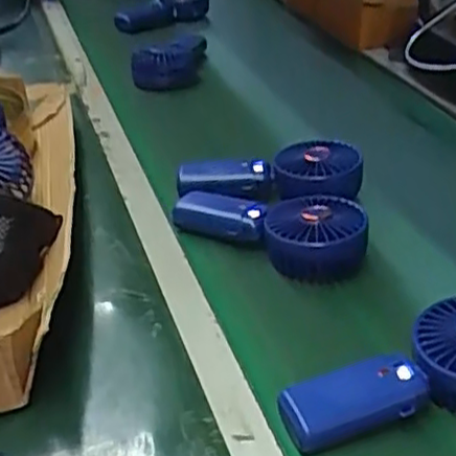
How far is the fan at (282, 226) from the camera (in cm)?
68.3
